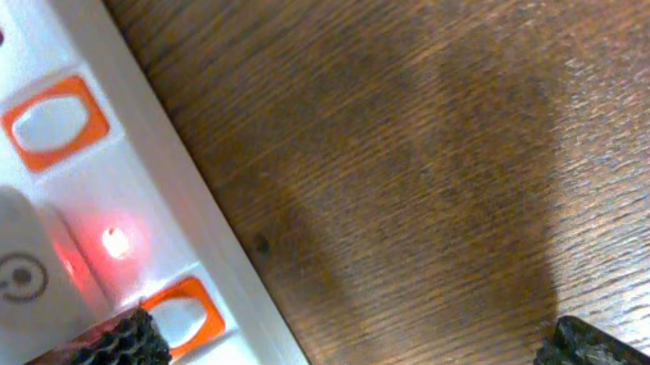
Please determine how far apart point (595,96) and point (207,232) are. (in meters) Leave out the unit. 0.095
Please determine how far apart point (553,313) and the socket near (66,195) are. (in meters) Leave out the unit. 0.117
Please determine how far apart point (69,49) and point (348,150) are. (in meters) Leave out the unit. 0.068
